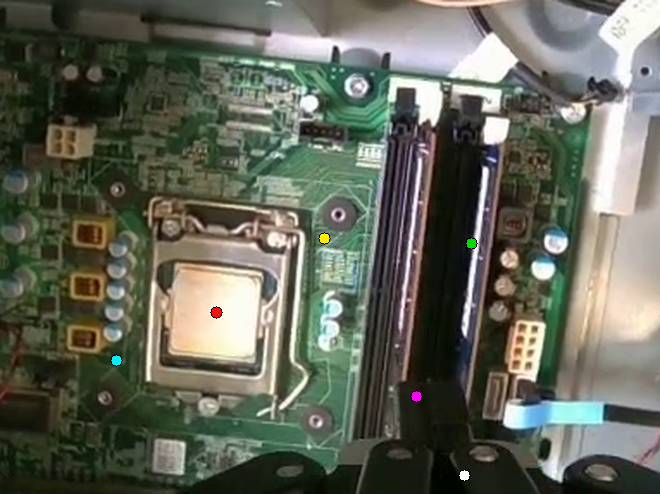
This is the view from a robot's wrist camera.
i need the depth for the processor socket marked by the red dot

In camera coordinates, the processor socket marked by the red dot has a depth of 9.2 in.

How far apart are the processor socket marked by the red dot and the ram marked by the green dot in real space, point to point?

Between the processor socket marked by the red dot and the ram marked by the green dot, the distance is 3.5 in.

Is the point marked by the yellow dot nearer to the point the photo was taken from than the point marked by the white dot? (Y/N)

N

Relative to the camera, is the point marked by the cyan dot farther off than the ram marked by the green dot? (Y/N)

Y

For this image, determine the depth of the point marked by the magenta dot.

The distance from the camera to the point marked by the magenta dot is 5.9 in.

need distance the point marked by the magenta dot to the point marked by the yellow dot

Between the point marked by the magenta dot and the point marked by the yellow dot, the distance is 3.6 in.

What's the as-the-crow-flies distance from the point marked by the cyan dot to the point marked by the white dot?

Measured in 3D, the distance from the point marked by the cyan dot to the point marked by the white dot is 6.5 in.

